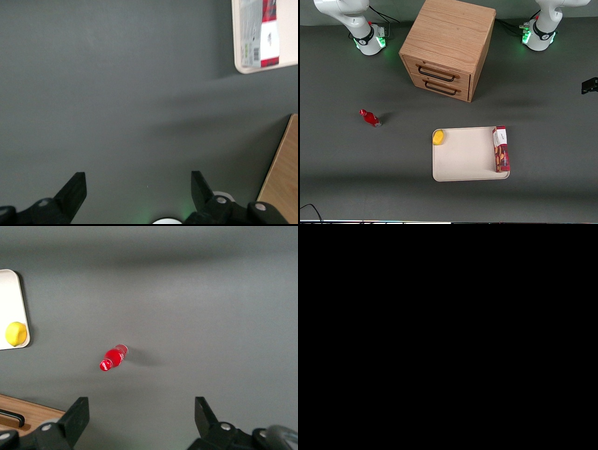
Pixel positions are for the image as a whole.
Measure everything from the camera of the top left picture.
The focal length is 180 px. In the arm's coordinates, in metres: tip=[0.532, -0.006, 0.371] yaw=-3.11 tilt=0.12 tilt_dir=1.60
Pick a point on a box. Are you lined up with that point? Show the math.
Box: at (261, 33)
Spot straight below the gripper: (145, 96)
Offset right in the image ≈ 0.264 m
Offset up in the image ≈ 0.154 m
Image right, in the arm's axes = (cos(yaw), sin(yaw)) = (cos(-3.11), sin(-3.11)) = (-1.000, -0.032)
Image up, in the arm's axes = (-sin(yaw), cos(yaw)) = (0.032, -1.000)
Move = offset right × image right + offset up × image up = 0.264 × (-1.000, -0.032) + 0.154 × (0.032, -1.000) = (-0.259, -0.162) m
Goal = tip + move = (0.532, -0.006) + (-0.259, -0.162) = (0.273, -0.168) m
Length of the move = √((-0.259)² + (-0.162)²) = 0.305 m
Lined up (within 0.02 m)? 0.305 ≥ 0.02, so no
